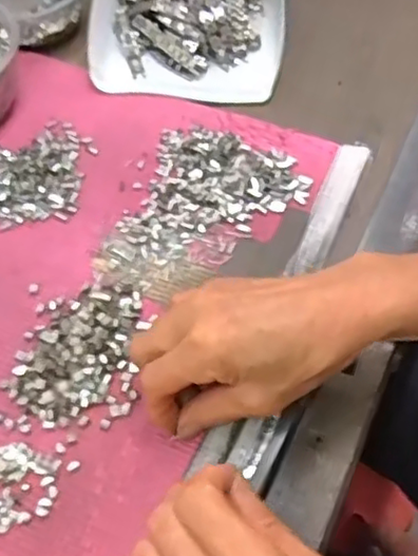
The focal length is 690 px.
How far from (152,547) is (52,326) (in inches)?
6.23

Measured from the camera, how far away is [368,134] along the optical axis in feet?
1.67

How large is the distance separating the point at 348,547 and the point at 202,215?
0.73 m

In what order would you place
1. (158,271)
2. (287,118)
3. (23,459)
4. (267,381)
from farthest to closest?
(287,118) > (158,271) > (23,459) > (267,381)

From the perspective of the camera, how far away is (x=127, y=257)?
45.3cm

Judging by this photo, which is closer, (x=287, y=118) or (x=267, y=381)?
(x=267, y=381)

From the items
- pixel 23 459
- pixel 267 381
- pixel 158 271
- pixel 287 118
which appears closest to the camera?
pixel 267 381

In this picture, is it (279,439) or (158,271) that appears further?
(158,271)

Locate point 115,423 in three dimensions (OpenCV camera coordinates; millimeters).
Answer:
(-52, 81, 401)

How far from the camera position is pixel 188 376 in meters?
0.34

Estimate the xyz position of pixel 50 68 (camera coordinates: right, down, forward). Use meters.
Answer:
(-0.129, -0.171, 0.555)

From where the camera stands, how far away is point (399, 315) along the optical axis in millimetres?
337

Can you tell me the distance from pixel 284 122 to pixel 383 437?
252mm

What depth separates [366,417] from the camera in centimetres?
40.4

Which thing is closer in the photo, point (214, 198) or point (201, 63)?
point (214, 198)

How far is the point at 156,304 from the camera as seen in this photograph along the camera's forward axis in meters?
0.44

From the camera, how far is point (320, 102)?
523 mm

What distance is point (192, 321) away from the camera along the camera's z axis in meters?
0.34

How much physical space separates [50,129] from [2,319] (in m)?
0.15

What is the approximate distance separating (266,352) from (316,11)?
34.5 cm

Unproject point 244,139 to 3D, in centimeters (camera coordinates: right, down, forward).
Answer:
(2.6, -10.1, 49.6)

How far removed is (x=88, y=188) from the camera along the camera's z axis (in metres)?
0.49

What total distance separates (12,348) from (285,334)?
18.2 centimetres
